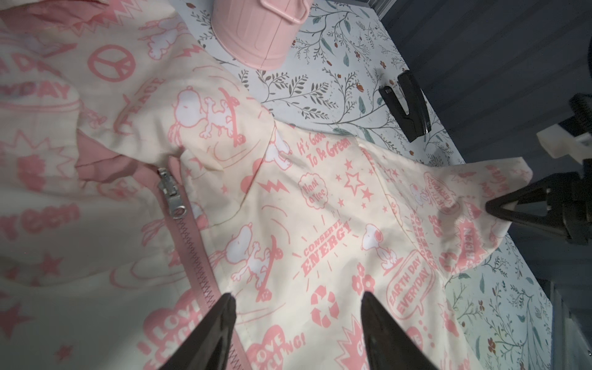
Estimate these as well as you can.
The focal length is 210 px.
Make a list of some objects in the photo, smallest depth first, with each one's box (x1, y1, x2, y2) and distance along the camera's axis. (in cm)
pink bucket: [212, 0, 313, 70]; 20.5 cm
black stapler: [379, 70, 431, 142]; 34.0 cm

